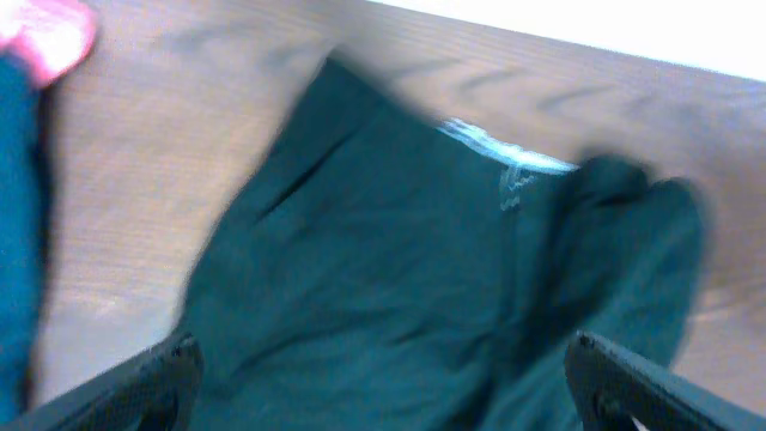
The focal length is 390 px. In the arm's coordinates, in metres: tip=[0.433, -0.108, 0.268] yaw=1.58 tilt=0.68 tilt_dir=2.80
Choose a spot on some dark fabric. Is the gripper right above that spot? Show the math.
Dark fabric: at (391, 299)
Where the gripper would land: (305, 304)
Gap right in the image ≈ 0.082 m
Gap up in the image ≈ 0.004 m
Image right, in the arm's axes = (cos(yaw), sin(yaw)) = (cos(1.58), sin(1.58)) = (-0.009, 1.000)
Image up, in the arm's axes = (-sin(yaw), cos(yaw)) = (-1.000, -0.009)
Move = gap right * image right + gap up * image up = 0.082 * (-0.009, 1.000) + 0.004 * (-1.000, -0.009) = (-0.005, 0.082) m
New position = tip + move = (0.433, -0.108) + (-0.005, 0.082) = (0.428, -0.026) m
Length of the move = sqrt((-0.005)^2 + 0.082^2) = 0.082 m
Lined up (within 0.02 m)? 0.082 >= 0.02, so no
